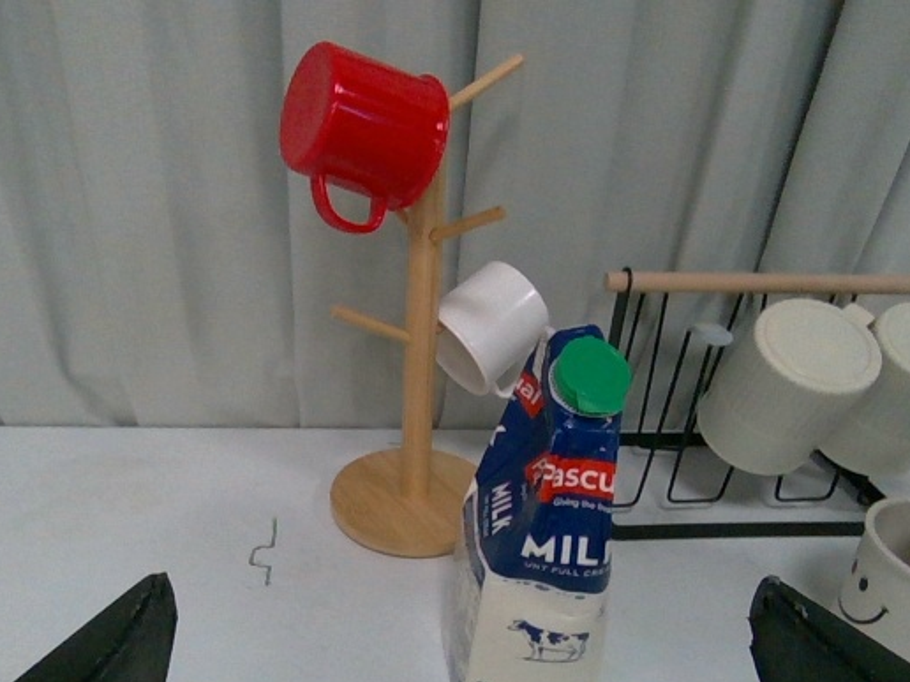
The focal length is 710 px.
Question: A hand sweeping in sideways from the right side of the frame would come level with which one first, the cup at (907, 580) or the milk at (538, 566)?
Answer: the cup

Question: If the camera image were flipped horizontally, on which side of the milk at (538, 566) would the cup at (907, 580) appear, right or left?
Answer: left

